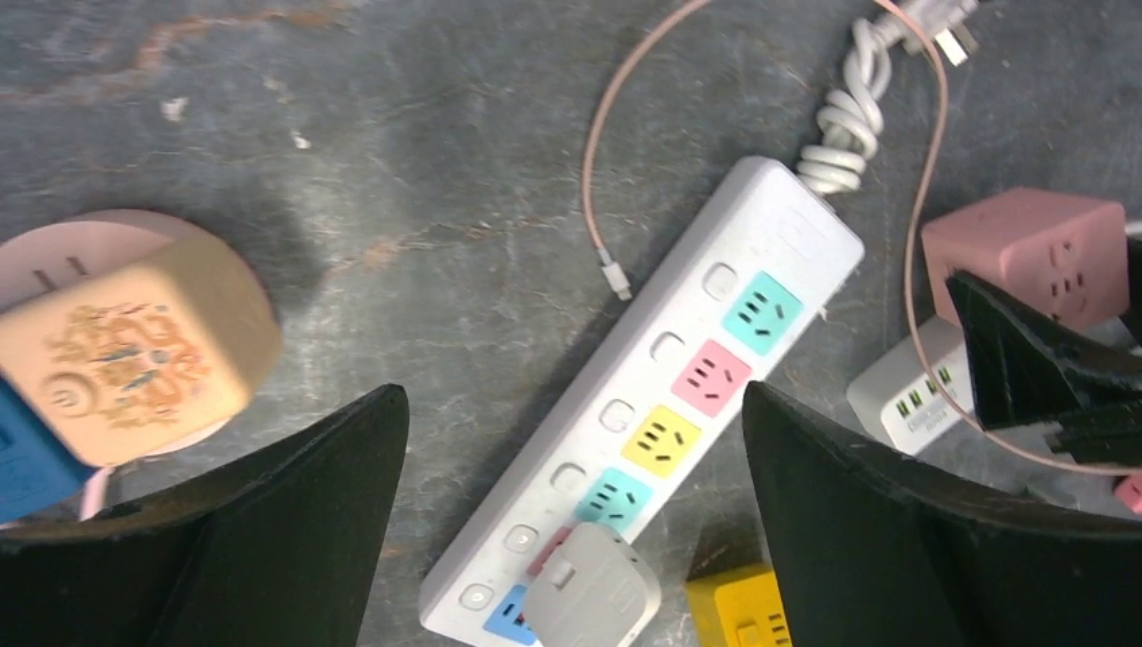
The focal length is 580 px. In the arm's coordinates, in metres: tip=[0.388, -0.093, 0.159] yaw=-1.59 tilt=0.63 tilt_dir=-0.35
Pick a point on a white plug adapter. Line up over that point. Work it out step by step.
White plug adapter: pixel (593, 599)
Spot straight below the gripper: (505, 277)
Error right in the picture ≈ 0.031 m
Error up in the picture ≈ -0.150 m
Picture right, in the arm's axes = (cos(yaw), sin(yaw)) = (cos(-1.59), sin(-1.59)) = (-0.019, -1.000)
Picture up, in the arm's axes = (-sin(yaw), cos(yaw)) = (1.000, -0.019)
Move = error right * picture right + error up * picture up = 0.031 * (-0.019, -1.000) + (-0.150) * (1.000, -0.019) = (-0.151, -0.028) m
Target = tip + move = (0.388, -0.093) + (-0.151, -0.028) = (0.237, -0.121) m
Length of the move = sqrt((-0.151)^2 + (-0.028)^2) = 0.154 m
Lined up already (within 0.02 m)? 0.154 >= 0.02, so no
